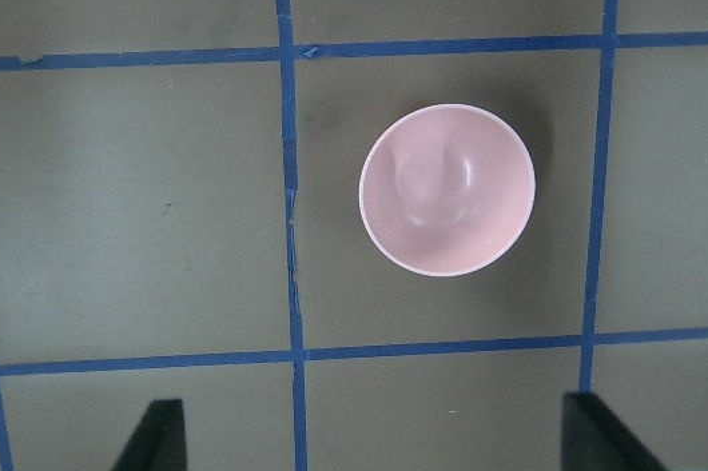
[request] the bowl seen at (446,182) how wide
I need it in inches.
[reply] approx. 4.6 in
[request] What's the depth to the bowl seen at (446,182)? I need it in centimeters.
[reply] approx. 46.6 cm
